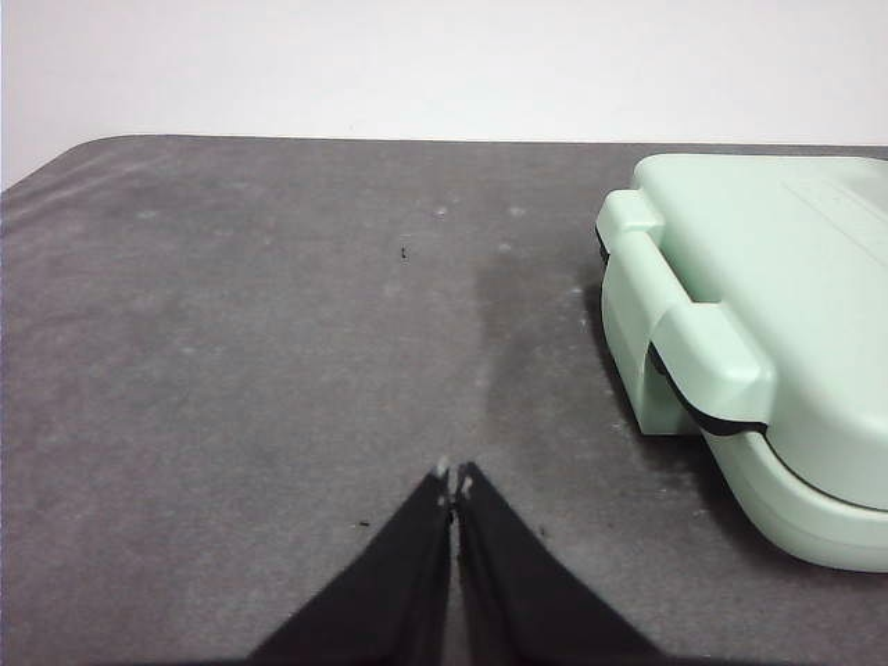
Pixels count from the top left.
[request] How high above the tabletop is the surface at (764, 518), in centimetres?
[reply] 3.3
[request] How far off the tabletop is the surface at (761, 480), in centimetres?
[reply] 4.7
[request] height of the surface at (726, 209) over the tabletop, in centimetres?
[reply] 8.8
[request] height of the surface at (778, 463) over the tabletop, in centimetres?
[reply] 5.7
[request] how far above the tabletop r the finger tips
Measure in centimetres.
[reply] 11.6
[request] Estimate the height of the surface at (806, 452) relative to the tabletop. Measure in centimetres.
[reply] 6.8
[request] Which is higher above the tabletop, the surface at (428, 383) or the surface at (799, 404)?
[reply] surface at (799, 404)
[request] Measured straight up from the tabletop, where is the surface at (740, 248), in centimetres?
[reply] 8.8
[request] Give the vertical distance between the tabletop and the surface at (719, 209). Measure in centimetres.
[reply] 8.8
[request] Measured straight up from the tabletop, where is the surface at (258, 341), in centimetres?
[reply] 0.0
